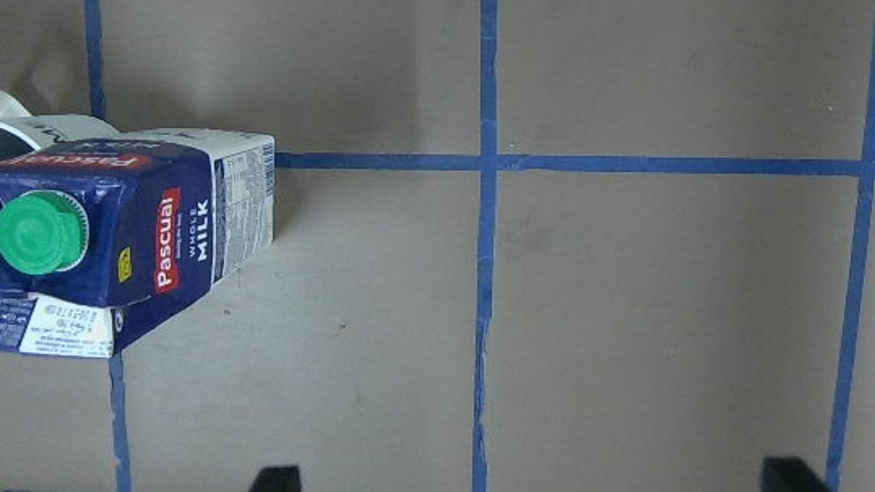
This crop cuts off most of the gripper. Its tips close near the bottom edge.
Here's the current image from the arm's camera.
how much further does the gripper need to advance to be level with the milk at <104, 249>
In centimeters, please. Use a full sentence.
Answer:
To be level with the milk at <104, 249>, the gripper must still advance 12.8 centimeters.
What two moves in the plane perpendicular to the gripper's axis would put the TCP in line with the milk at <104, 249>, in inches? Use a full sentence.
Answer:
In gripper coordinates, pointing the fingers straight at the milk at <104, 249> calls for a shift of 5.9 inches to the left and 1.1 inches up.
